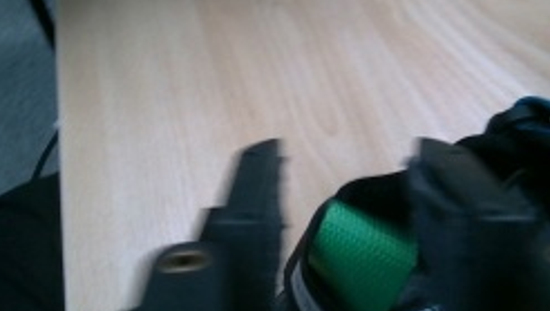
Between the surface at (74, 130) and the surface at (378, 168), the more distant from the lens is the surface at (74, 130).
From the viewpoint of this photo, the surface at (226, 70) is 258 millimeters away.
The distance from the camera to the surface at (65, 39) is 291 millimeters.
